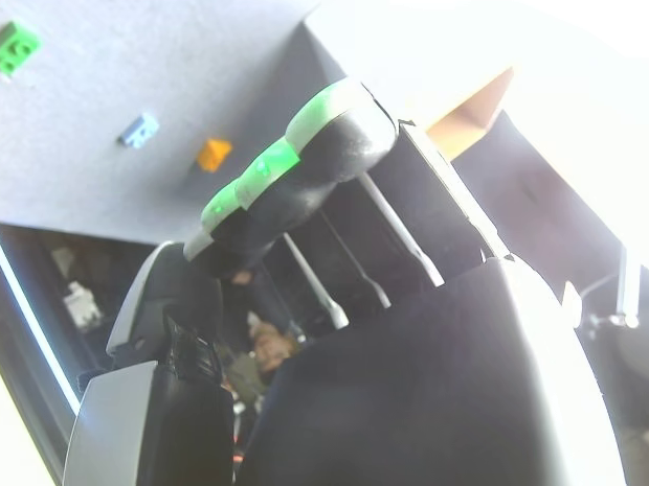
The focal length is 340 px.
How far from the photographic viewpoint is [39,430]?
45.7 centimetres

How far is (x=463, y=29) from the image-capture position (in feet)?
1.020

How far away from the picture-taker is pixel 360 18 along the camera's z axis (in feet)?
1.090

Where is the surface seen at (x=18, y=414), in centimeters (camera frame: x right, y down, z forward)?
(-40.1, 22.5, 45.3)

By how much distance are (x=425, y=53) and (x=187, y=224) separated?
1.355 feet

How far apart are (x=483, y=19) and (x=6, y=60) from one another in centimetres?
36.7

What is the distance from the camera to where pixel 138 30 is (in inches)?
10.77

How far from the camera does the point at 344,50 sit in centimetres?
33.2

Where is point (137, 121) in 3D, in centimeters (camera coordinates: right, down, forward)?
(-17.6, -11.5, 34.1)

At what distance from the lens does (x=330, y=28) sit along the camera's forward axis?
1.112 feet

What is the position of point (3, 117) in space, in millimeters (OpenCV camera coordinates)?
(-240, -94, 269)

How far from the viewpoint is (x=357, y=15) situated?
1.094 feet

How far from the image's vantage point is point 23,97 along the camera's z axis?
266mm

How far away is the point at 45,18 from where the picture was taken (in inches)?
9.14

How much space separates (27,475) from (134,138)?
43.8cm

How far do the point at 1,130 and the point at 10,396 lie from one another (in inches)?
15.04
